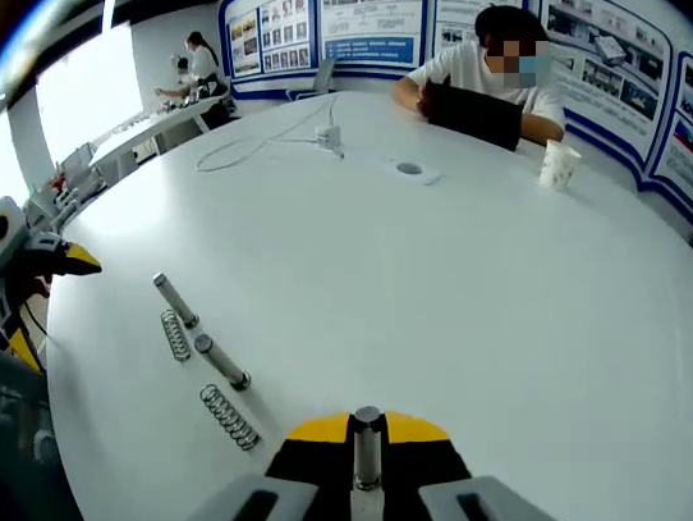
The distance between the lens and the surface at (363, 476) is 4.5 inches.
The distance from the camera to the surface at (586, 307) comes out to 7.5 inches.
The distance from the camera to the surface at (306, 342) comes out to 7.5 inches.
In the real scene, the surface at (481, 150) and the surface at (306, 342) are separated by 20.2 inches, point to point.
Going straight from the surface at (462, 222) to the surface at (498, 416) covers 8.5 inches.
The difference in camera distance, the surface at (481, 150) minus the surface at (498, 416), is 13.5 inches.
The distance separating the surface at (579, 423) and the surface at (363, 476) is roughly 6.6 inches.
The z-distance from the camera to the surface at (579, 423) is 4.6 inches.
